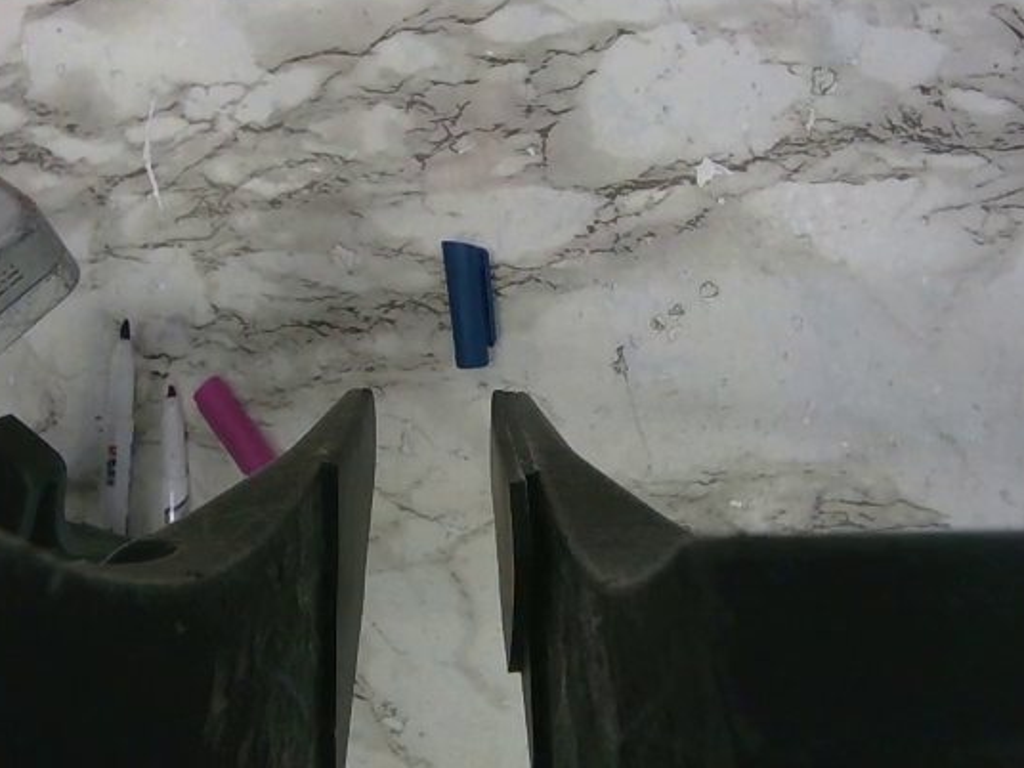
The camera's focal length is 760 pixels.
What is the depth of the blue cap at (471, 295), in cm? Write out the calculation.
Physical size: about 4.1 cm
Edges: (465, 242), (480, 368)
Size in pixels = sqrt((480 - 465)^2 + (368 - 242)^2) = 127 px
Distance = focal length * physical size / size in pixels = 760 * 4.1 / 127 = 24.5 cm
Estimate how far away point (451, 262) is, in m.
0.243
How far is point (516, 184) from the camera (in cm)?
24.7
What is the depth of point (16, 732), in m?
0.036
